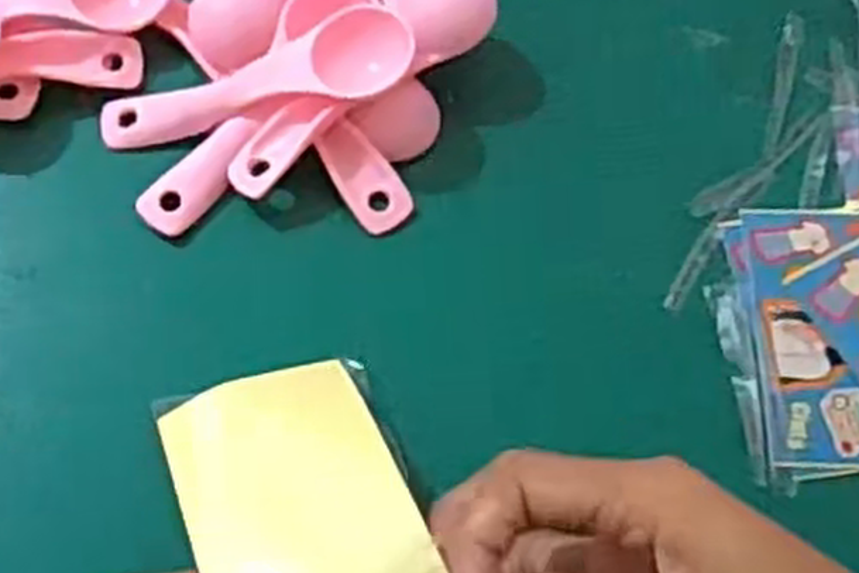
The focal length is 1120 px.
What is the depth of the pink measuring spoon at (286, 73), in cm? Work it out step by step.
Opposite edges: (113, 150), (409, 29)
Actual size across the line of sight ~ 11.2 cm
Apparent size = sqrt((409 - 113)**2 + (150 - 29)**2) = 320 px
Depth = focal length * actual size / apparent size = 1120 * 11.2 / 320 = 39.2 cm
